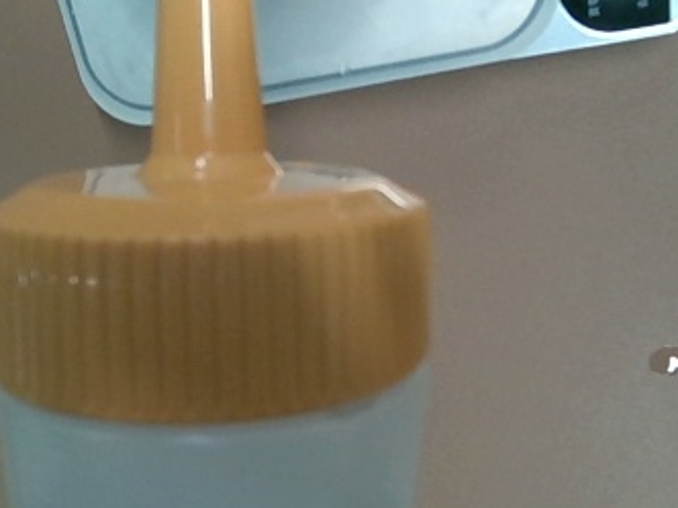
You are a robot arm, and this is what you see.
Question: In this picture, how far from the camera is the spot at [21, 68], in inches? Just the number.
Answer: 11

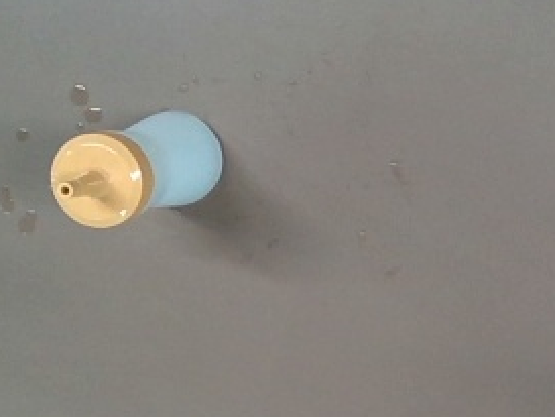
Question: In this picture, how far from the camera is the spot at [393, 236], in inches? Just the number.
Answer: 24

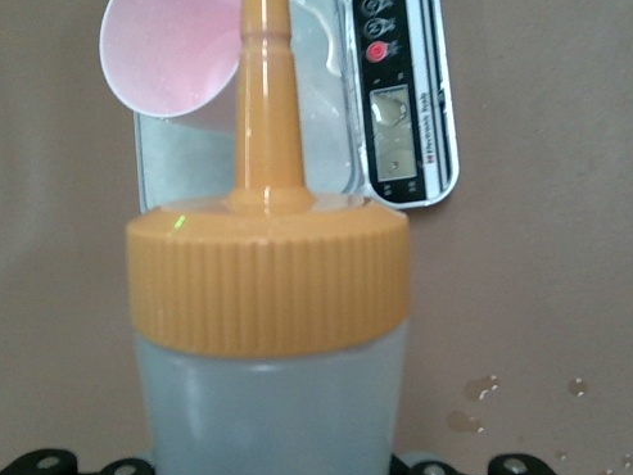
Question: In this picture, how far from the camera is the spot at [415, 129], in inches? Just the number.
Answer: 11

